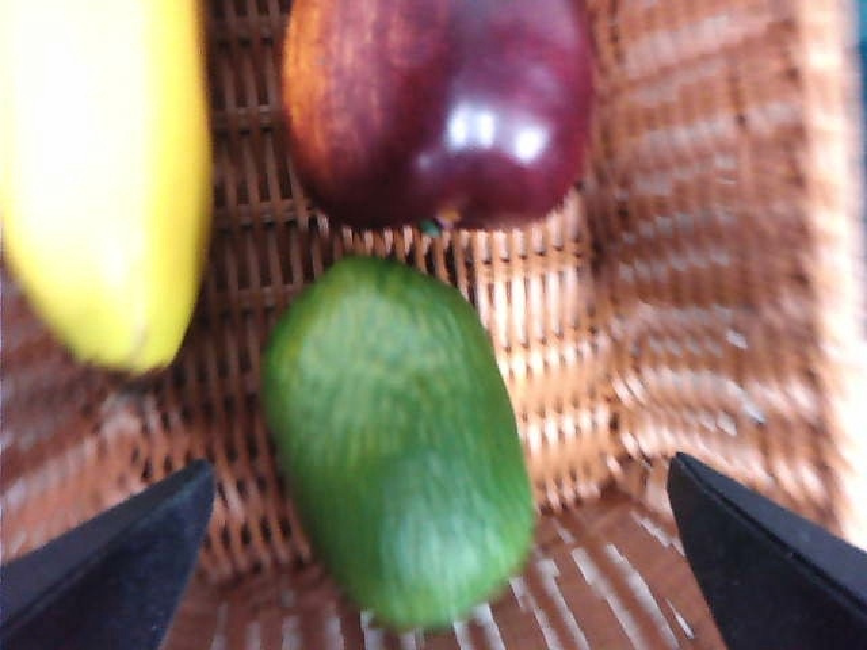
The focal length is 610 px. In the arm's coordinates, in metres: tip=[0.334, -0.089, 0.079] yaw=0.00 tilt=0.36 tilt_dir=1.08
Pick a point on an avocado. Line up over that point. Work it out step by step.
Avocado: pixel (400, 439)
Going straight down, the gripper lands at: (448, 473)
Offset right in the image ≈ -0.010 m
Offset up in the image ≈ 0.008 m
Image right, in the arm's axes = (cos(yaw), sin(yaw)) = (cos(0.00), sin(0.00)) = (1.000, 0.000)
Image up, in the arm's axes = (-sin(yaw), cos(yaw)) = (0.000, 1.000)
Move = offset right × image right + offset up × image up = -0.010 × (1.000, 0.000) + 0.008 × (0.000, 1.000) = (-0.010, 0.008) m
Target = tip + move = (0.334, -0.089) + (-0.010, 0.008) = (0.324, -0.081) m
Distance to move = √((-0.010)² + 0.008²) = 0.013 m
Lined up already (within 0.02 m)? 0.013 < 0.02, so yes
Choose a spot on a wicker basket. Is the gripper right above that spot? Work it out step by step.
Wicker basket: pixel (705, 271)
Going straight down, the gripper lands at: (448, 473)
Offset right in the image ≈ 0.066 m
Offset up in the image ≈ 0.041 m
Image right, in the arm's axes = (cos(yaw), sin(yaw)) = (cos(0.00), sin(0.00)) = (1.000, 0.000)
Image up, in the arm's axes = (-sin(yaw), cos(yaw)) = (0.000, 1.000)
Move = offset right × image right + offset up × image up = 0.066 × (1.000, 0.000) + 0.041 × (0.000, 1.000) = (0.066, 0.041) m
Target = tip + move = (0.334, -0.089) + (0.066, 0.041) = (0.400, -0.048) m
Distance to move = √(0.066² + 0.041²) = 0.078 m
Lined up (within 0.02 m)? 0.078 ≥ 0.02, so no
